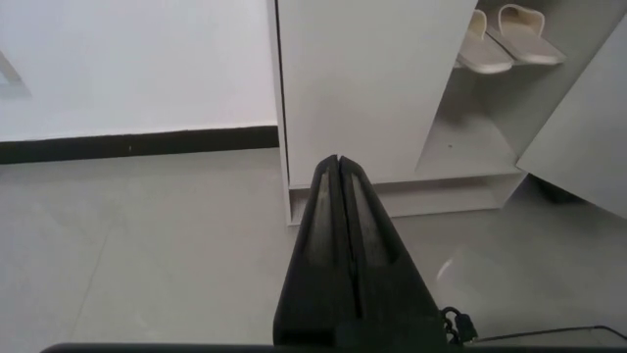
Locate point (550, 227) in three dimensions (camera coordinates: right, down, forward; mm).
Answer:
(610, 120, 803)

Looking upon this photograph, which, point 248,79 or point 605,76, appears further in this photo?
point 248,79

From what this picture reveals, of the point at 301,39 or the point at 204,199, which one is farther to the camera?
the point at 204,199

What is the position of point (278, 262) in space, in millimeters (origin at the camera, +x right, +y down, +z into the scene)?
(-77, 185, 725)

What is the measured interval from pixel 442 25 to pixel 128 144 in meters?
0.816

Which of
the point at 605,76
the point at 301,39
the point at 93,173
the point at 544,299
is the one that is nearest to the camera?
the point at 301,39

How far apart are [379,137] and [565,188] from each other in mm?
430

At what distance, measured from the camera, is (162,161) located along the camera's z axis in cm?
89.6

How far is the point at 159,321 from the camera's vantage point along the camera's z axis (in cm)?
64.1

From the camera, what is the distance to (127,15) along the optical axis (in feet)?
2.126

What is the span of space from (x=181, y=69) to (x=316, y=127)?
1.343 feet

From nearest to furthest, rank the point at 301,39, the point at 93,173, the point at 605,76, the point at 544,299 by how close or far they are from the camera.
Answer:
the point at 301,39 < the point at 605,76 < the point at 544,299 < the point at 93,173

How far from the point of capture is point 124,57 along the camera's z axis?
2.322 ft

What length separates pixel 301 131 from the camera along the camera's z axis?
547 millimetres

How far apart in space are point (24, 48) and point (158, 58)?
27.1 centimetres

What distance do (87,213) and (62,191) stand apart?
11.5 centimetres

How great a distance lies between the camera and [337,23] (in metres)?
0.418

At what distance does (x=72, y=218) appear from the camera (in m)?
0.782

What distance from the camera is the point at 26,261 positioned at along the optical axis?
0.714 metres

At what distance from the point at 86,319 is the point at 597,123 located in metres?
1.053

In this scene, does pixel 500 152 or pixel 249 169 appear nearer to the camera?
pixel 500 152

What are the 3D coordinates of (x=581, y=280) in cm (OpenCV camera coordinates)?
(62.0, 23.0, 71.9)

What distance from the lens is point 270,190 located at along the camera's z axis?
843 millimetres
